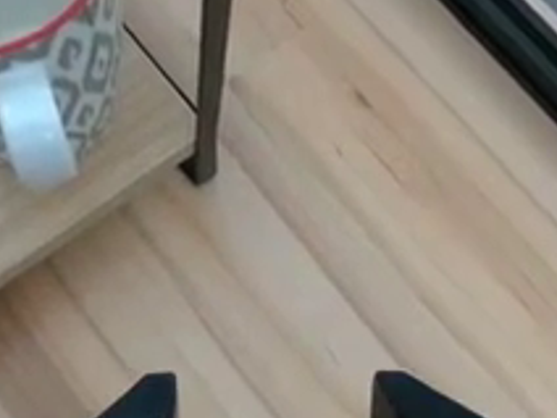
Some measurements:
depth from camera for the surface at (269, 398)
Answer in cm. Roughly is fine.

36 cm

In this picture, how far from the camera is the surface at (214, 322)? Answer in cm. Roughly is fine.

36 cm

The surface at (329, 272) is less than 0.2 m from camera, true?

No

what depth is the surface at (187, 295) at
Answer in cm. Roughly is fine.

37 cm

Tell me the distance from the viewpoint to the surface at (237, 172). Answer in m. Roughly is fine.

0.39 m

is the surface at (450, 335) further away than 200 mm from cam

Yes

